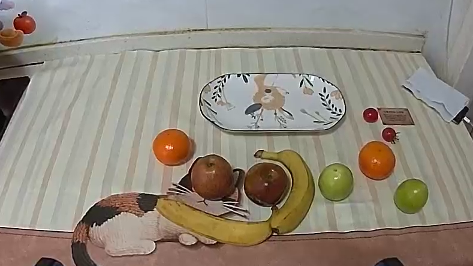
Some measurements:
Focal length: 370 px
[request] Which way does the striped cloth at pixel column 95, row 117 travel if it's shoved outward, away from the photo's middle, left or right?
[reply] left
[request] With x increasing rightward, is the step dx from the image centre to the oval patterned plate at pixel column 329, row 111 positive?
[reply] yes
